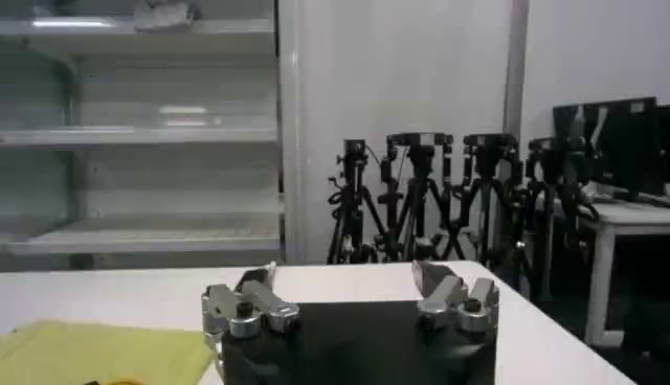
Prompt: Checking: how far is the surface at 555,311 from the surface at 585,171? Reply in plain English.
Response: The direct distance between the surface at 555,311 and the surface at 585,171 works out to 0.58 m.

Prompt: Find out if the surface at 555,311 is farther than 2.7 m from the camera
Response: no

Prompt: Of the surface at 184,148 and the surface at 95,46, which lies nearer to the camera? Reply in plain English.
Response: Between the surface at 95,46 and the surface at 184,148, the nearer to the camera turns out to be the surface at 95,46.

Prompt: Find the depth of the surface at 40,138. Reply in plain English.
Response: The camera sees the surface at 40,138 at a depth of 1.09 m.

Prompt: Now find how far the surface at 95,46 is from the surface at 495,18. Reply in plain English.
Response: The 3D distance between the surface at 495,18 and the surface at 95,46 comes to 1.76 m.

Prompt: Depth-wise, the surface at 495,18 or the surface at 585,171: which comes first? Reply in plain English.
Response: Looking at the surface at 495,18 and the surface at 585,171, the camera sits closer to the surface at 585,171.

Prompt: Taking 0.9 m as the threshold, is the surface at 223,256 beyond it from the camera?
Response: yes

Prompt: Give the 3D distance separating the surface at 223,256 and the surface at 184,148. Reply in plain English.
Response: The surface at 184,148 lies at a distance from the surface at 223,256 of about 0.50 m.

